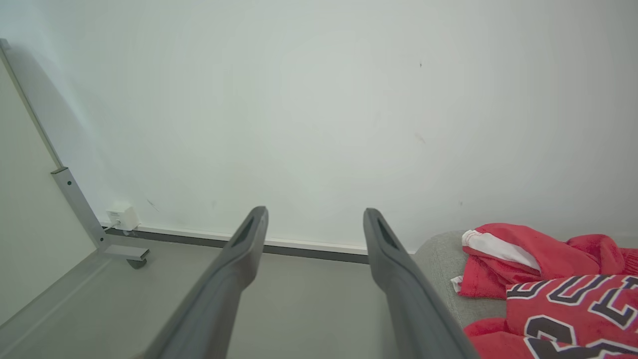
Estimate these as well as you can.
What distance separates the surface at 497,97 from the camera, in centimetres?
Its depth is about 51.0 centimetres.
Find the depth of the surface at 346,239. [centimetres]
It's about 80.0 centimetres away.
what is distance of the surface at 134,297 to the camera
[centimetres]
About 75.6 centimetres from the camera.
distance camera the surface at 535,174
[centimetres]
About 57.4 centimetres.
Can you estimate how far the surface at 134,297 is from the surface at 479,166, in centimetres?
Around 108.1 centimetres.
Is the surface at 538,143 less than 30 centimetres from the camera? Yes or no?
No
